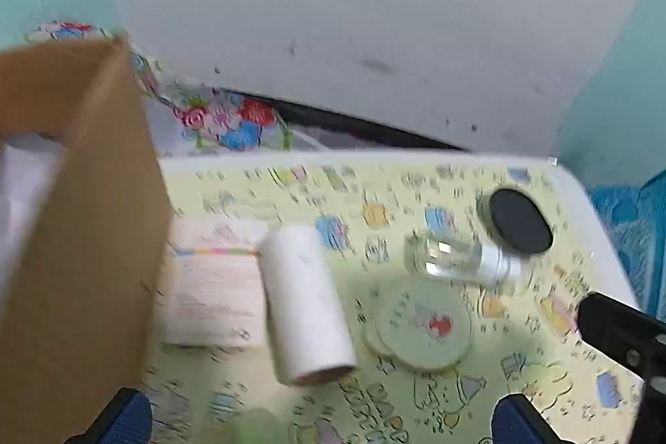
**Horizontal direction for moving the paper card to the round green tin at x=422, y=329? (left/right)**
Right.

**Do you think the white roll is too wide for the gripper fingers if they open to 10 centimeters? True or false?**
False.

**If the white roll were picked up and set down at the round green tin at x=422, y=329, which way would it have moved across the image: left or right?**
Right.

